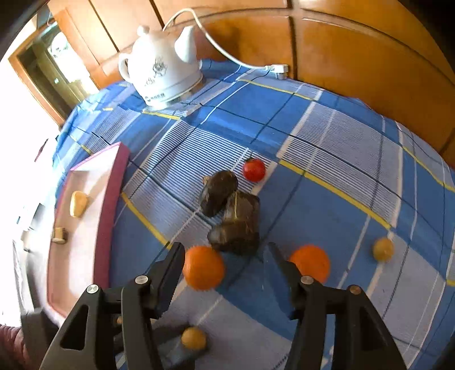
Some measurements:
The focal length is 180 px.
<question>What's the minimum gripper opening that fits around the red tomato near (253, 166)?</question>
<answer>2.5 centimeters</answer>
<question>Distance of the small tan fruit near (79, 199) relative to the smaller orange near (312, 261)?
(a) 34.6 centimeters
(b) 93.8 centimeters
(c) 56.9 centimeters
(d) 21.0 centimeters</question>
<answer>a</answer>
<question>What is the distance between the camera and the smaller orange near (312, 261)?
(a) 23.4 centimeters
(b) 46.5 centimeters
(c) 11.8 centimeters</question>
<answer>c</answer>
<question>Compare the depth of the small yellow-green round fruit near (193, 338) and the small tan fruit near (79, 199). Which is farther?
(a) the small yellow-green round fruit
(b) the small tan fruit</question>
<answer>b</answer>
